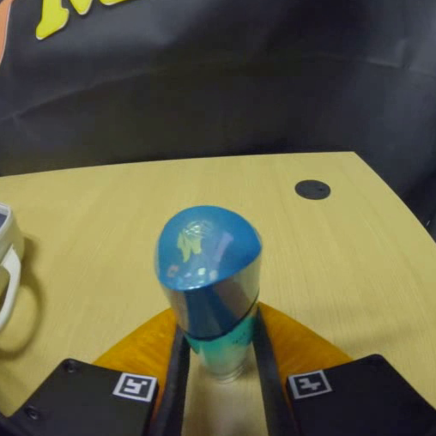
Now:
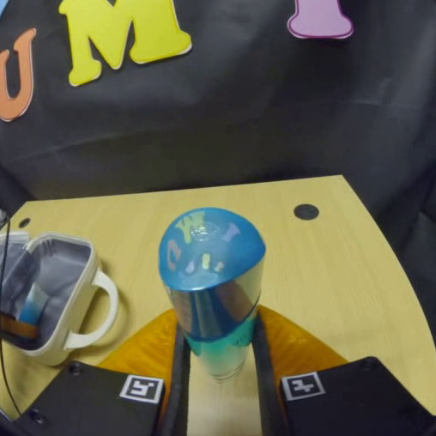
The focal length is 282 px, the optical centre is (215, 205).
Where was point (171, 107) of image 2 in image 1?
[144, 56]
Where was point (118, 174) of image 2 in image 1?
[82, 141]
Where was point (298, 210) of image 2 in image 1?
[302, 187]
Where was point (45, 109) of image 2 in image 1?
[12, 69]
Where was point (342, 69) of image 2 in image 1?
[353, 20]
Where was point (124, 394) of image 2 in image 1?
on the gripper
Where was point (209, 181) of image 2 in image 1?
[188, 150]
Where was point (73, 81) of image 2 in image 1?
[39, 34]
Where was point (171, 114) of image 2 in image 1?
[143, 65]
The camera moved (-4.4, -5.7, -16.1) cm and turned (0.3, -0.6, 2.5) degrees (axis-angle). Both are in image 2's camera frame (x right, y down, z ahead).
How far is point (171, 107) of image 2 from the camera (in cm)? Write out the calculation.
Match in image 1: (144, 56)
Lens distortion: too large to triangulate
Estimated depth ≈ 64.3 cm
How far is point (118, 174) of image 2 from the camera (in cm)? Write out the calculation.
Match in image 1: (82, 141)
Lens distortion: too large to triangulate
Estimated depth ≈ 78.6 cm
